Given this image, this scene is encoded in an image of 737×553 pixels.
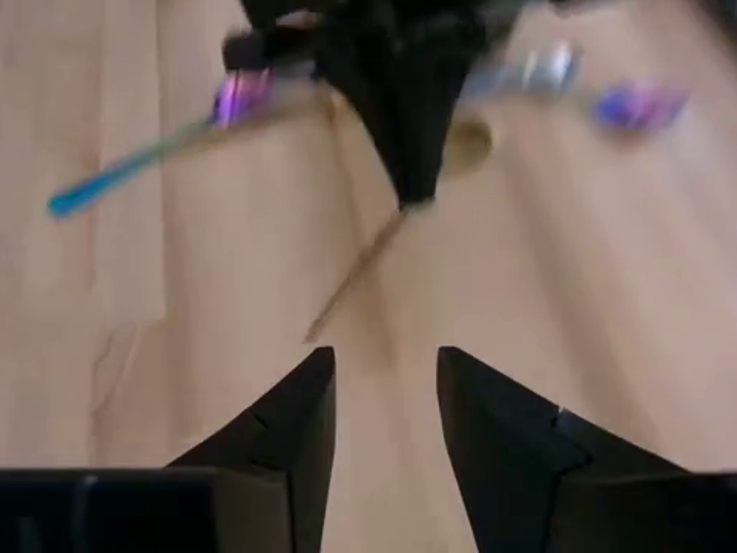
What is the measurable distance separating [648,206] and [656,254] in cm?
4.3

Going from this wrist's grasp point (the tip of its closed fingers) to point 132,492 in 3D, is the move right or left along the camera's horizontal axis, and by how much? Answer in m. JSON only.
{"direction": "left", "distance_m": 0.022}

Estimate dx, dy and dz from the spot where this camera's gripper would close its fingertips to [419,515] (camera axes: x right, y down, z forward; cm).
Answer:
(2.2, 11.3, 16.7)

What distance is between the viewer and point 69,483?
0.110 feet

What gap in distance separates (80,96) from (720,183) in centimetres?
52.5

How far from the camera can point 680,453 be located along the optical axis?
30.4 centimetres

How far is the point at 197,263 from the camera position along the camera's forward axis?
1.106 feet

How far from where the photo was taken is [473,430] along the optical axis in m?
0.086

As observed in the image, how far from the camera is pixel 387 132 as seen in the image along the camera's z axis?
0.239m

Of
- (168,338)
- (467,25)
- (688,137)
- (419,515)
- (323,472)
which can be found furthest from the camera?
(688,137)

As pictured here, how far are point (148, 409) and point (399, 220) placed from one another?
0.688ft

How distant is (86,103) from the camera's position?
39.7cm

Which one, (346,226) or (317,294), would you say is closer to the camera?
(317,294)

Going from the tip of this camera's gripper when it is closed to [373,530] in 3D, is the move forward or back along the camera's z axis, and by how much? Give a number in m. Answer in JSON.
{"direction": "forward", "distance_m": 0.161}

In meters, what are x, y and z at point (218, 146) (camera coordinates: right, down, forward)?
(-0.117, -0.102, 0.386)

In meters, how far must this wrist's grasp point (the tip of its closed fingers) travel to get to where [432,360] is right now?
0.215

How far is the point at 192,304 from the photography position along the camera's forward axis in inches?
12.72

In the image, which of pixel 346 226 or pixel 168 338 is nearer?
pixel 168 338

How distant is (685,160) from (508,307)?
0.215 meters

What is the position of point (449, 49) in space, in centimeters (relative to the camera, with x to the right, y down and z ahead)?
(3.4, -9.5, 21.0)

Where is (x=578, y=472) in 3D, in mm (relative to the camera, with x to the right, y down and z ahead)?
(25, 23, 59)

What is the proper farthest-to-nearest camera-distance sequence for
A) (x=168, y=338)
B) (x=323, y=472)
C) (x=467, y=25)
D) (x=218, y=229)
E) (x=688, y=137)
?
(x=688, y=137) → (x=218, y=229) → (x=168, y=338) → (x=467, y=25) → (x=323, y=472)

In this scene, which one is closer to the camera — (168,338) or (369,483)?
(369,483)

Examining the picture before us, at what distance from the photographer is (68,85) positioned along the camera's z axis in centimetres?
40.5

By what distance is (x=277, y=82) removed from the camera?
0.419 meters

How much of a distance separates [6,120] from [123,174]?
11.6 cm

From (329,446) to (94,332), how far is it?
0.907 feet
